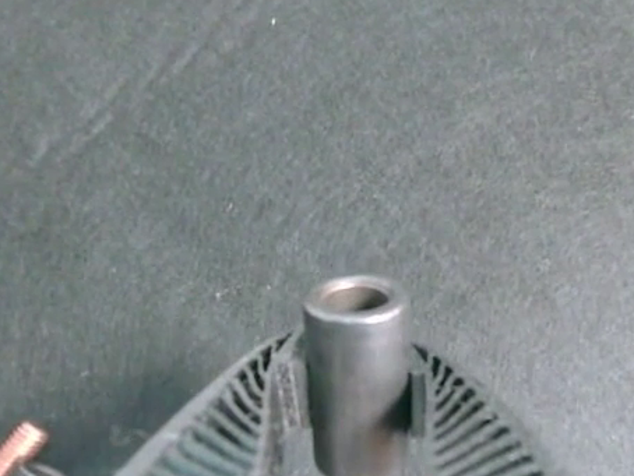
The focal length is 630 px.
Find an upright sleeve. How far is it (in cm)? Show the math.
Location: (356, 373)
Edges: (307, 379), (408, 379)
Span in the image = 408 - 307 = 101 px
Physical span ≈ 1.9 cm
Depth = focal length · physical span / span in the image = 630 · 1.9 / 101 = 11.9 cm
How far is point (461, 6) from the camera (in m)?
0.245
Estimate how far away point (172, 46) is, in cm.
23.4
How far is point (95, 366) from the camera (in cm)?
20.0
